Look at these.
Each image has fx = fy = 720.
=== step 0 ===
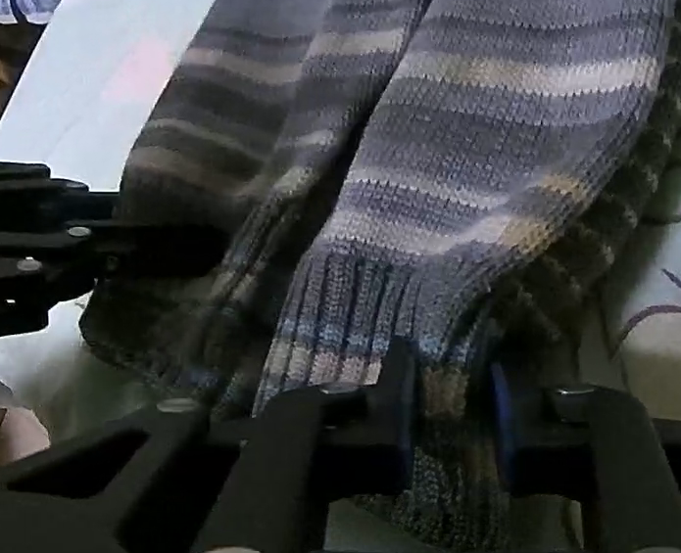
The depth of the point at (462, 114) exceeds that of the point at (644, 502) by 11.7 cm.
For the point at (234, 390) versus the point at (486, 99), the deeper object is the point at (234, 390).
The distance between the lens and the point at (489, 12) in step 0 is 19.1 cm.
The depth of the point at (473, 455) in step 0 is 13.4 cm.
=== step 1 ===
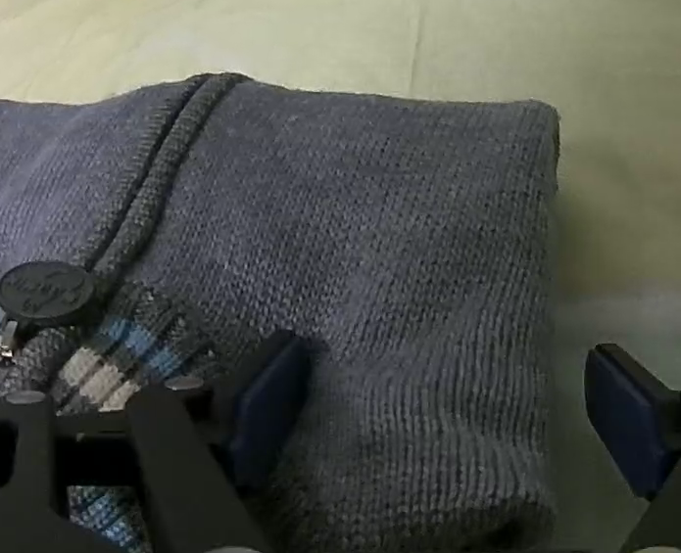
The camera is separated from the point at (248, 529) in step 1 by 7.0 cm.
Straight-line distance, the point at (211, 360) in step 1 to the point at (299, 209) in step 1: 4.4 cm.
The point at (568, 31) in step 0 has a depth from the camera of 17.3 cm.
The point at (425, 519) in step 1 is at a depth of 11.2 cm.
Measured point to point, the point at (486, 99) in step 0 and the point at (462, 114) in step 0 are 0.7 cm apart.
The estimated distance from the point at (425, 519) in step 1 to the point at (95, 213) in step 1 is 11.7 cm.
